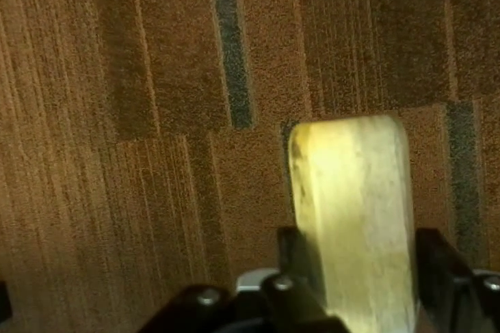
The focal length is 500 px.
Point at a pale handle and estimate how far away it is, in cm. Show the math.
Location: (354, 183)
Edges: (307, 249), (413, 240)
Span in the image = √((413 - 307)² + (249 - 240)²) = 106 px
True span ≈ 3.2 cm
Distance from the camera = focal length · true span / span in the image = 500 · 3.2 / 106 = 15.1 cm
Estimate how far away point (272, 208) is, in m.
1.074
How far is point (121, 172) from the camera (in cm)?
118.2
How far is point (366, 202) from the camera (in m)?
0.145
